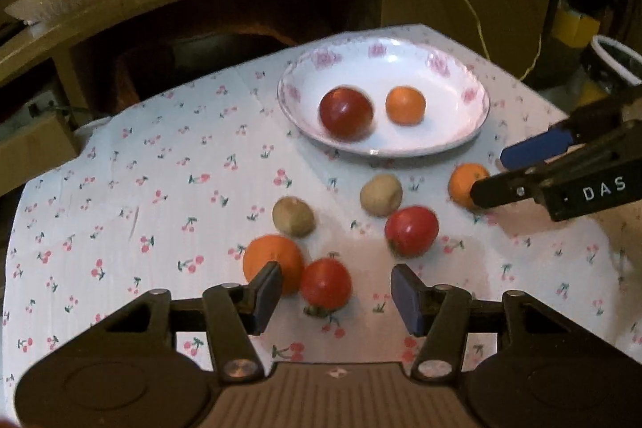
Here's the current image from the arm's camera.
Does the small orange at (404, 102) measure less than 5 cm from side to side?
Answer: yes
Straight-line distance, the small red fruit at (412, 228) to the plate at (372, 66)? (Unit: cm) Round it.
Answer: 21 cm
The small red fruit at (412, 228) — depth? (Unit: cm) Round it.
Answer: It's 19 cm away.
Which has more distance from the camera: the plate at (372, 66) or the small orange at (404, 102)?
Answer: The plate, it's more distant.
